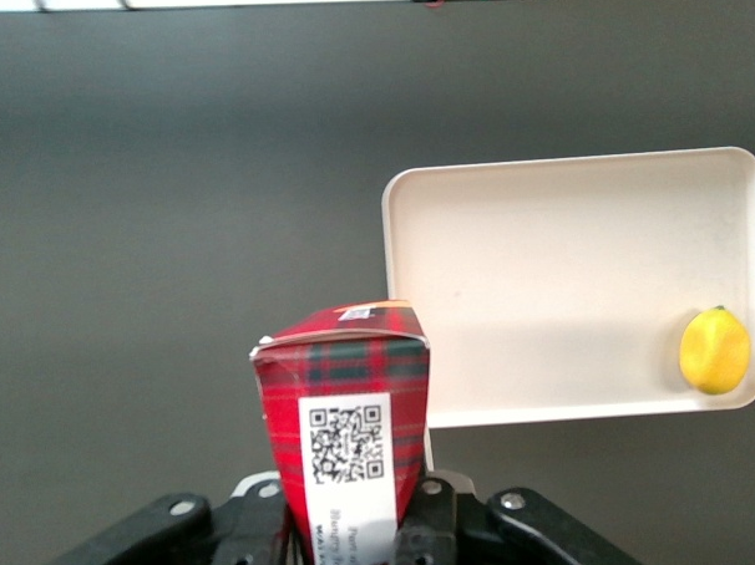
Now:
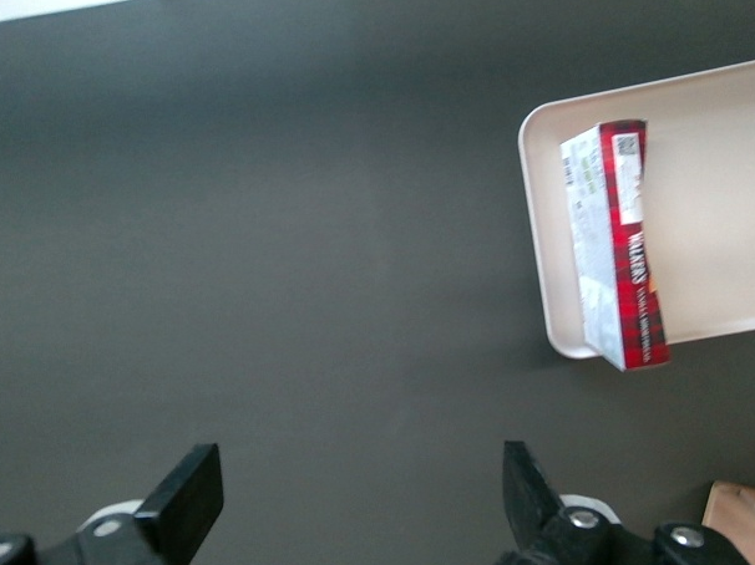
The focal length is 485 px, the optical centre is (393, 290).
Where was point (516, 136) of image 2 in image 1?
[381, 196]
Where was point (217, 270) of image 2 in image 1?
[68, 293]
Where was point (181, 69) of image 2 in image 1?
[57, 87]
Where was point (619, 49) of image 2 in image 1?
[488, 126]
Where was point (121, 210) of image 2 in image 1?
out of view
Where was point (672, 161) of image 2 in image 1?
[530, 239]
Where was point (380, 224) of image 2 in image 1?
[240, 266]
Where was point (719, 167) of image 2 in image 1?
[574, 250]
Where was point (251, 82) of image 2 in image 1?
[127, 110]
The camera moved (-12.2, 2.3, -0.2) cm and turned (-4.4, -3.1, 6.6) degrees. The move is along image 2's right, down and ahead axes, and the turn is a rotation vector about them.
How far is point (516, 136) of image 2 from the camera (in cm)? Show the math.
Same point in image 1: (381, 196)
Lens distortion: small
Corrected for the turn = (381, 196) rotated by (4.4, 3.1, -6.6) degrees = (394, 157)
Shift in x = 394 - 516 = -122 px
Pixels from centre = 394 - 393 = 1 px
Depth = (focal length * move right - pixels from centre * move ahead) / shift = (485 * (-12.2) - 1 * (-0.2)) / (-122) = (-5917 - (-0.2)) / (-122) = -5916.8 / (-122) = 48.5 cm
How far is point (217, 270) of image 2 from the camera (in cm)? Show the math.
Same point in image 1: (68, 293)
Lens distortion: small
Corrected for the turn = (68, 293) rotated by (4.4, 3.1, -6.6) degrees = (105, 291)
Shift in x = 105 - 217 = -112 px
Pixels from centre = 105 - 393 = -288 px
Depth = (focal length * move right - pixels from centre * move ahead) / shift = (485 * (-12.2) - (-288) * (-0.2)) / (-112) = (-5917 - 57.6) / (-112) = -5974.6 / (-112) = 53.3 cm
